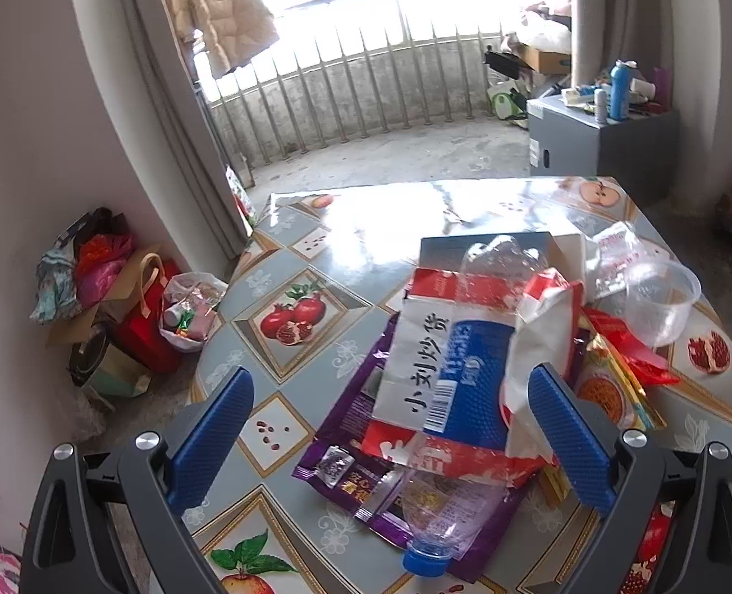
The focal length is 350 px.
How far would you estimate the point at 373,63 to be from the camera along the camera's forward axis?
1849mm

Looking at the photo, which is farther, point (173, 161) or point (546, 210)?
point (173, 161)

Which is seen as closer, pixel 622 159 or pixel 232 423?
pixel 232 423

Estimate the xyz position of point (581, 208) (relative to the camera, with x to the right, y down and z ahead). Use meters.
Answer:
(0.337, -0.136, 0.451)

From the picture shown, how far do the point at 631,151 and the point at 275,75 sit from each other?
210.6cm

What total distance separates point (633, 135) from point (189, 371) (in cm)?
174.2

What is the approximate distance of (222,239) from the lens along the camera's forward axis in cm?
141.7

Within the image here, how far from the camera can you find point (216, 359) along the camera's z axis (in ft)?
1.22

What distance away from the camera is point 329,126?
2.18 meters

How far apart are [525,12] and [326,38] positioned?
4.045 ft

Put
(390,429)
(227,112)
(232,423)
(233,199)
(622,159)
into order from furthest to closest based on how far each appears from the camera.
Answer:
(227,112) → (233,199) → (622,159) → (390,429) → (232,423)

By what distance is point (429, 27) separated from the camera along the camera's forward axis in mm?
1646

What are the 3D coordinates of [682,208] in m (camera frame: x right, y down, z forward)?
(1.306, -0.343, 0.937)

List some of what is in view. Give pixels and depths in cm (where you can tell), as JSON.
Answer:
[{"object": "fruit-patterned table", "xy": [289, 254], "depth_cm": 52.1}, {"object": "balcony railing", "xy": [362, 81], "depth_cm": 194.3}, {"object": "purple wrapper", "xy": [351, 473], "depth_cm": 24.4}, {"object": "clear plastic cup", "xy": [663, 299]}, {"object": "blue cap", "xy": [427, 557], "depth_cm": 17.7}]

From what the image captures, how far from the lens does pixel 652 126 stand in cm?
77.4

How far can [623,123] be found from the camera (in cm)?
74.8

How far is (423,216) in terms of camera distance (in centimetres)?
53.9

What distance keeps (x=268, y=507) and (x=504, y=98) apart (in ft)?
7.47
